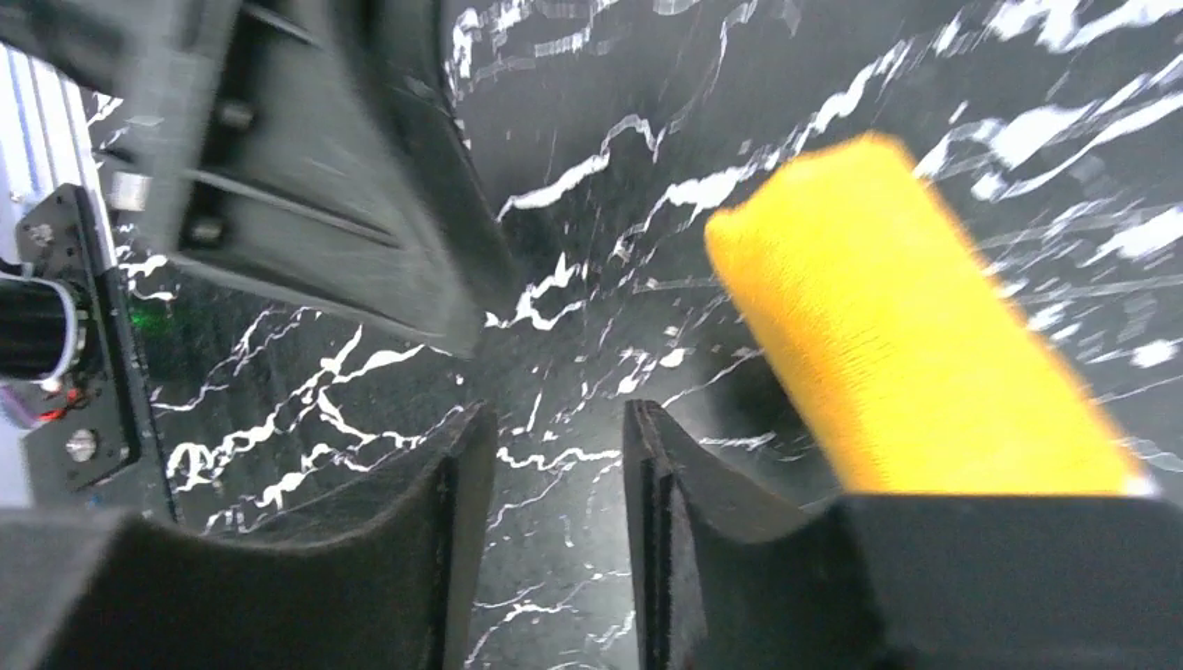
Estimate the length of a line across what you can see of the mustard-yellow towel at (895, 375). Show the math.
True size: about 5.6 cm
Edge pixels: (817, 436), (998, 298)
Size in the image = sqrt((998 - 817)^2 + (436 - 298)^2) = 228 px
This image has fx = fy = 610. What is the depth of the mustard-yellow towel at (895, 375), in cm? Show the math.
Depth = focal length * true size / size in the image = 610 * 5.6 / 228 = 15.0 cm
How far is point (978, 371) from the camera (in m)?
0.140
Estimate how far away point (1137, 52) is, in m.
0.194
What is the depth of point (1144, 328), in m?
0.189
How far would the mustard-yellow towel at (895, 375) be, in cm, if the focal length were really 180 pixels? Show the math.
Depth = focal length * true size / size in the image = 180 * 5.6 / 228 = 4.4 cm
